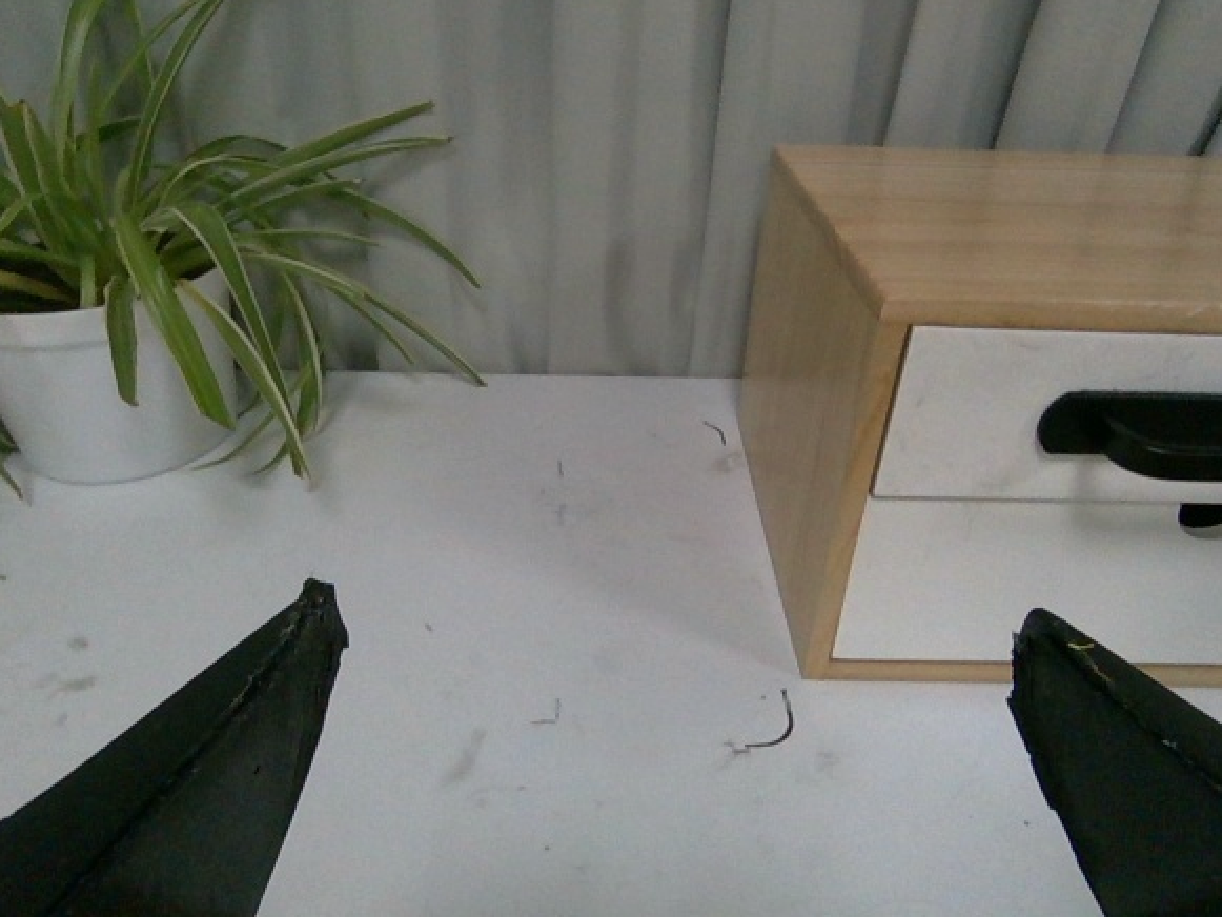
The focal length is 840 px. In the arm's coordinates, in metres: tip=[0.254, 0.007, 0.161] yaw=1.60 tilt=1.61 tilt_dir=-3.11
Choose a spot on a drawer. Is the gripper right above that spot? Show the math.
Drawer: at (968, 413)
Where the gripper would land: below the picture
Error right in the picture ≈ 0.148 m
Error up in the picture ≈ 0.221 m
Picture right, in the arm's axes = (cos(yaw), sin(yaw)) = (cos(1.60), sin(1.60)) = (-0.029, 1.000)
Picture up, in the arm's axes = (-sin(yaw), cos(yaw)) = (-1.000, -0.029)
Move = error right * picture right + error up * picture up = 0.148 * (-0.029, 1.000) + 0.221 * (-1.000, -0.029) = (-0.225, 0.142) m
Goal = tip + move = (0.254, 0.007) + (-0.225, 0.142) = (0.029, 0.149) m
Length of the move = sqrt((-0.225)^2 + 0.142^2) = 0.266 m
Lined up (within 0.02 m)? 0.266 >= 0.02, so no
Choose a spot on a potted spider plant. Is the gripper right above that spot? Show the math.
Potted spider plant: at (108, 306)
Where the gripper would land: below the picture
Error right in the picture ≈ -0.254 m
Error up in the picture ≈ 0.331 m
Picture right, in the arm's axes = (cos(yaw), sin(yaw)) = (cos(1.60), sin(1.60)) = (-0.029, 1.000)
Picture up, in the arm's axes = (-sin(yaw), cos(yaw)) = (-1.000, -0.029)
Move = error right * picture right + error up * picture up = -0.254 * (-0.029, 1.000) + 0.331 * (-1.000, -0.029) = (-0.324, -0.264) m
Goal = tip + move = (0.254, 0.007) + (-0.324, -0.264) = (-0.070, -0.257) m
Length of the move = sqrt((-0.324)^2 + (-0.264)^2) = 0.418 m
Lined up (within 0.02 m)? 0.418 >= 0.02, so no
